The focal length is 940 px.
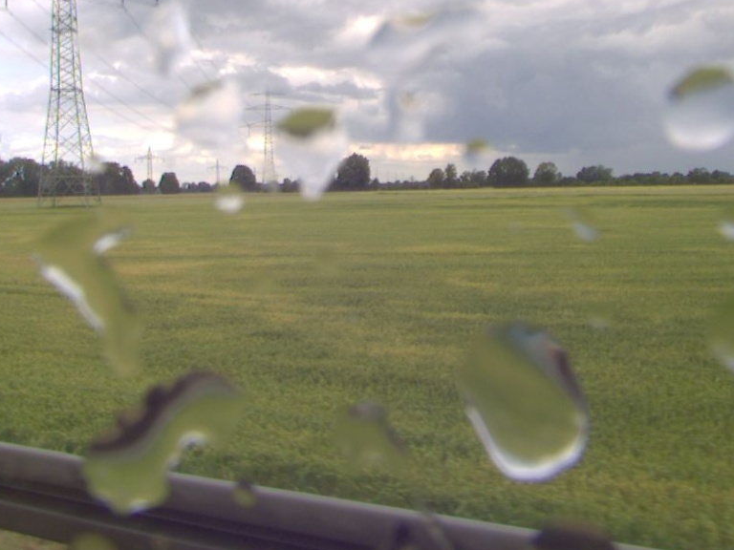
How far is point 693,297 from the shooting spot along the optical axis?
2531cm

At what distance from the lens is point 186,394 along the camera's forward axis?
12830 millimetres

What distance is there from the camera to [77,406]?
1176 centimetres

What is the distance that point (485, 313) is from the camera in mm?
22748

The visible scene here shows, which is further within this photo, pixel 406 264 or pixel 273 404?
pixel 406 264

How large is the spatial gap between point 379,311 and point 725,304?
8917 millimetres

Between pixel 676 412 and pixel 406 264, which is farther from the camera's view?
pixel 406 264

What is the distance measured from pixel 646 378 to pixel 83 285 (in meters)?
19.5

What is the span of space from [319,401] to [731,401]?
18.1 feet

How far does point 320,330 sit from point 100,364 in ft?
17.0

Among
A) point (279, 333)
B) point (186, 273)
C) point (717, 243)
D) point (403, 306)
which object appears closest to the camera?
point (279, 333)

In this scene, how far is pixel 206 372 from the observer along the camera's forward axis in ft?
48.2

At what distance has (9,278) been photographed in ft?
103

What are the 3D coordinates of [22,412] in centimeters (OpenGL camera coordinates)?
(-428, -163, -1153)

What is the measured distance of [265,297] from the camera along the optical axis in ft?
84.1

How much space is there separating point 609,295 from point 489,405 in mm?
13909

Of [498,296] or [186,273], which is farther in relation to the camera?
[186,273]

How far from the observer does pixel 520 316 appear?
21396mm

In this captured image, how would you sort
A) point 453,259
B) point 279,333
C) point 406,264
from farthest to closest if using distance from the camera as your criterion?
point 453,259
point 406,264
point 279,333

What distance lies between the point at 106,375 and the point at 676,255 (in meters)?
29.6

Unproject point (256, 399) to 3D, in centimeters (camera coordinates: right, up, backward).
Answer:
(-154, -165, -1299)

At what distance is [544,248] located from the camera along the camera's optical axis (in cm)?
4354

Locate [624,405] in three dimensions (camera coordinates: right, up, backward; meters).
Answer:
(3.38, -1.65, -12.66)
